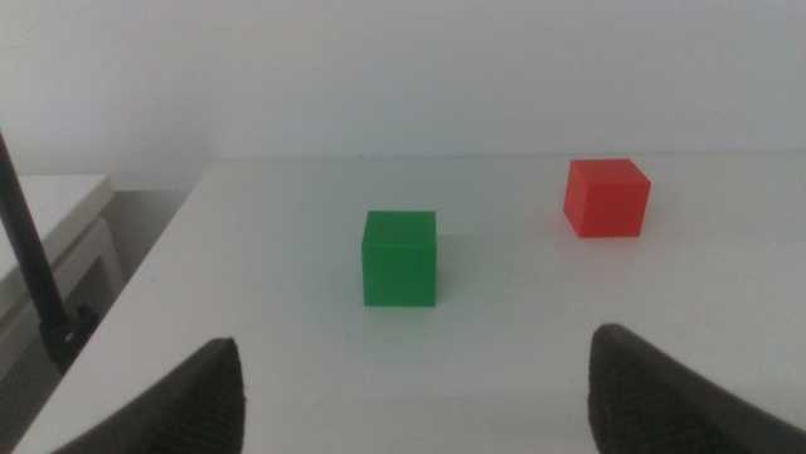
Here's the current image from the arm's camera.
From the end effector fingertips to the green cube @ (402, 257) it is 26.8 cm.
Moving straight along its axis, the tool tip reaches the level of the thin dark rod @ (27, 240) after 25.0 cm.
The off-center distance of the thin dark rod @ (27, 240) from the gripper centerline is 25.1 cm to the left.
